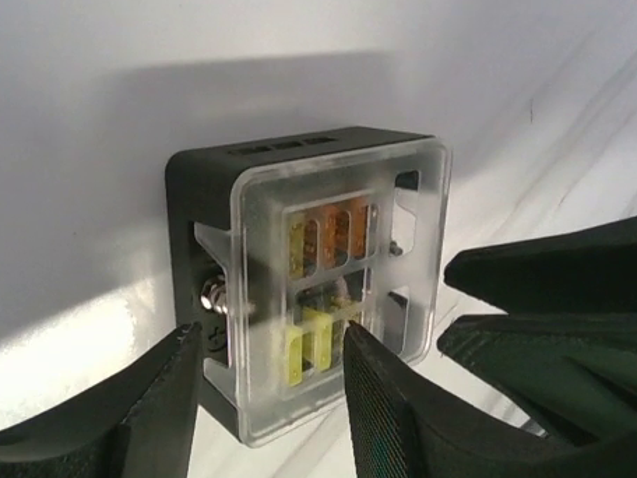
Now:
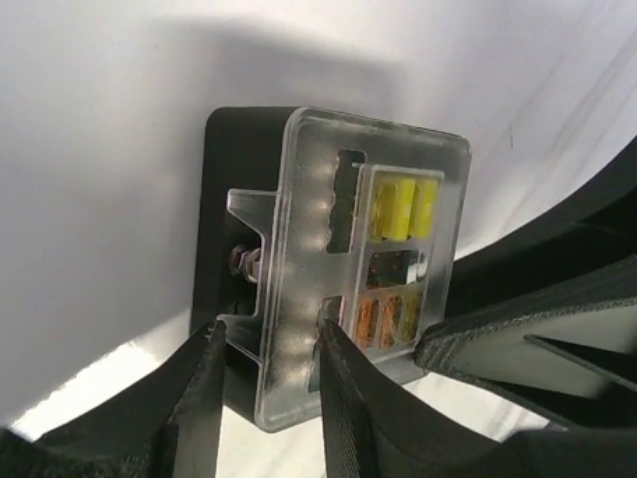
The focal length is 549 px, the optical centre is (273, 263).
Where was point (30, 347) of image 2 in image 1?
[54, 280]
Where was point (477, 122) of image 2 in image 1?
[495, 95]
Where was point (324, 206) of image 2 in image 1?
moved
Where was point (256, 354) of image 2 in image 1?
moved
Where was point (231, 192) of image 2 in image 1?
moved
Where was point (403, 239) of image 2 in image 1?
moved
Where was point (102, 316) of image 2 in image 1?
[119, 258]
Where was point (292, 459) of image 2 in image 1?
hidden
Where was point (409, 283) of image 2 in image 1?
moved
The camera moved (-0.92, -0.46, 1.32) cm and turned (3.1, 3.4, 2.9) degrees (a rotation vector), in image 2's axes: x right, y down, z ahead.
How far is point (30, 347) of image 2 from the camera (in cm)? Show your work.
Same point in image 1: (54, 280)
Lens distortion: small
Corrected for the turn = (54, 280) rotated by (-3.1, -3.4, -2.9) degrees = (16, 323)
Shift in y = 323 - 347 = -24 px
Pixels from centre = 323 - 263 = 60 px
Depth = (focal length * move down - pixels from centre * move ahead) / shift = (549 * (-0.46) - 60 * 1.32) / (-24) = (-252.54 - 79.2) / (-24) = -331.74 / (-24) = 13.8 cm
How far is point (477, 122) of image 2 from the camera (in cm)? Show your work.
Same point in image 1: (495, 95)
Lens distortion: small
Corrected for the turn = (495, 95) rotated by (-3.1, -3.4, -2.9) degrees = (447, 120)
Shift in x = 447 - 477 = -30 px
Pixels from centre = 447 - 273 = 174 px
Depth = (focal length * move right - pixels from centre * move ahead) / shift = (549 * (-0.92) - 174 * 1.32) / (-30) = (-505.08 - 229.68) / (-30) = -734.76 / (-30) = 24.5 cm
